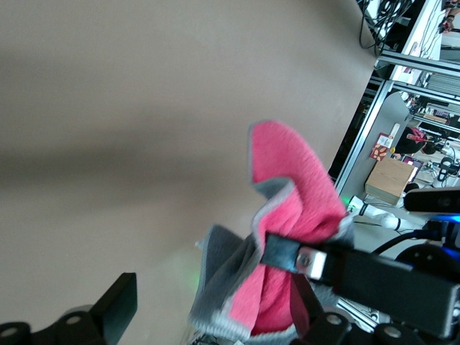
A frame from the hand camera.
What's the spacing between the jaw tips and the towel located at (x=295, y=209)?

~6.5 centimetres

